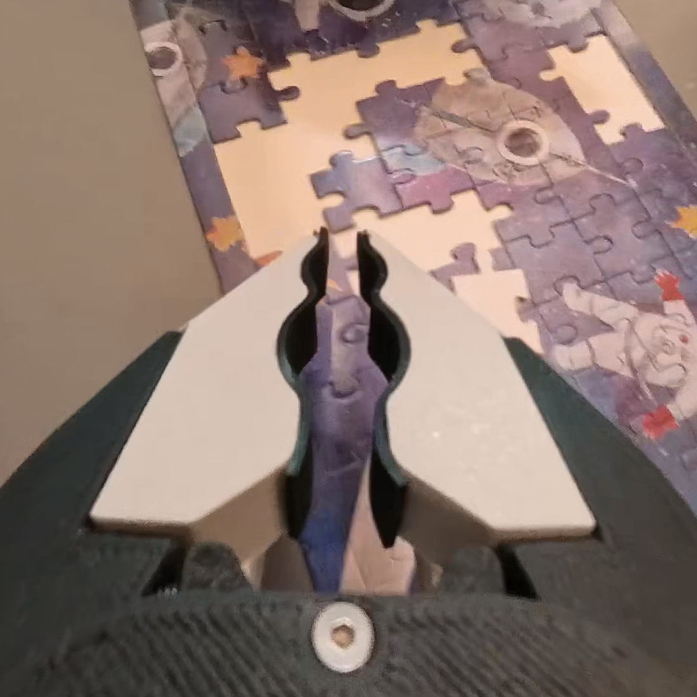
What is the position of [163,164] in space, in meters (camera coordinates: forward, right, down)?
(0.196, -0.074, -0.076)

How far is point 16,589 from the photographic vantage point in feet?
0.201

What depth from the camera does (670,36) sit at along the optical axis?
0.734 ft

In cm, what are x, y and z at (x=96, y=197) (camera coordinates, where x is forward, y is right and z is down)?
(19.2, -9.8, -6.1)

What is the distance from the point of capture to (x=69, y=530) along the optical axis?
0.067 meters

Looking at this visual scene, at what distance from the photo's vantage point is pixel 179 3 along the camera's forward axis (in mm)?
211

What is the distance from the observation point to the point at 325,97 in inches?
8.14

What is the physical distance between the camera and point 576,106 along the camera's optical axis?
0.213 metres

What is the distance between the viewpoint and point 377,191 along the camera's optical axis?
0.653 ft

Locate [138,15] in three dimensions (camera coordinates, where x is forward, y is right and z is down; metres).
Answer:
(0.209, -0.094, -0.150)

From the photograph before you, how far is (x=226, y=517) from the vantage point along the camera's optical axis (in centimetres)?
6.9

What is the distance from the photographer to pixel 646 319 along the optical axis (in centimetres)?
19.5
